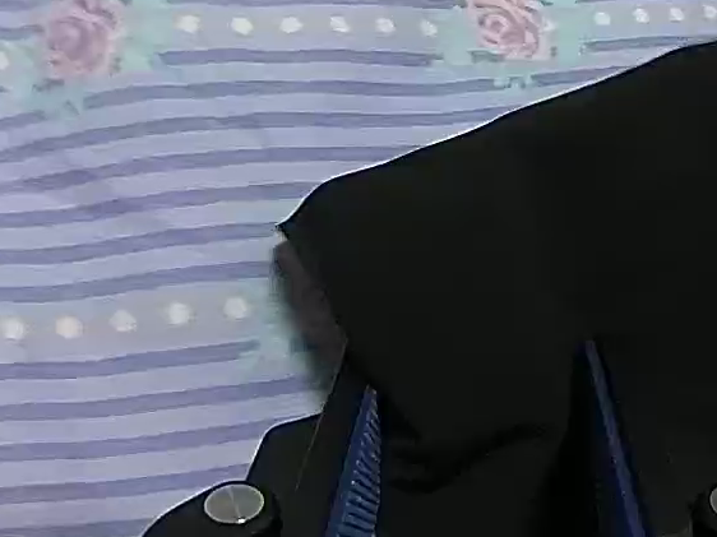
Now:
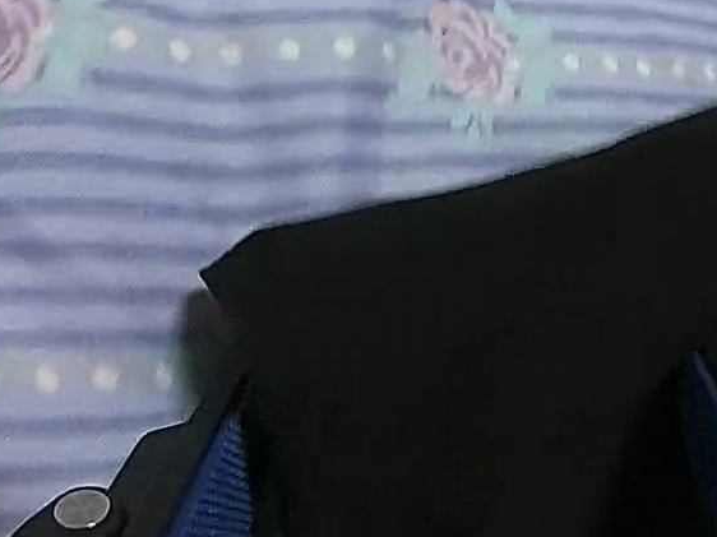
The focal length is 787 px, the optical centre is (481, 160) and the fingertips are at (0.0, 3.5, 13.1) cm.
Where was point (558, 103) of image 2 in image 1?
[593, 55]
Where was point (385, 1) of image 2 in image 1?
out of view
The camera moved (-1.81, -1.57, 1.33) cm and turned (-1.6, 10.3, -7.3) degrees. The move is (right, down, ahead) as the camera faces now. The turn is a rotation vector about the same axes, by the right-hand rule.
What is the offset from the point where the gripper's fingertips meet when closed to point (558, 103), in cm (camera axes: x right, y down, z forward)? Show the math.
Same point in image 1: (593, 55)
Lens distortion: small
Without the rotation = (593, 55) rotated by (1.6, -10.3, 7.3) degrees = (465, 40)
Shift in x = 465 − 558 = -93 px
Pixels from centre = 465 − 481 = -16 px
Depth = (focal length × move right − pixels from centre × move ahead) / shift = (787 × (-1.81) − (-16) × 1.33) / (-93) = (-1424.47 − (-21.28)) / (-93) = -1403.19 / (-93) = 15.1 cm
Right of the camera = (x − centre x) × depth / focal length = (558 − 481) × 15.1 / 787 = 1.5 cm
Down from the camera = (y − centre y) × depth / focal length = (103 − 160) × 15.1 / 787 = -1.1 cm
Offset = (right, down, depth) − fingertips = (1.5, -1.1, 15.1) − (0.0, 3.5, 13.1) = (1.5, -4.6, 2.0) cm
Between the fingers? no
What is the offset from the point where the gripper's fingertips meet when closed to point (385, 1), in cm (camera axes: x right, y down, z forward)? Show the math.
Same point in image 1: out of view, so can't triangulate
Depth by eye ≈ 13.7 cm
Right of the camera = (x − centre x) × depth / focal length = (385 − 481) × 13.7 / 787 = -1.7 cm
Down from the camera = (y − centre y) × depth / focal length = (1 − 160) × 13.7 / 787 = -2.8 cm
Offset = (right, down, depth) − fingertips = (-1.7, -2.8, 13.7) − (0.0, 3.5, 13.1) = (-1.7, -6.3, 0.6) cm
Between the fingers? no
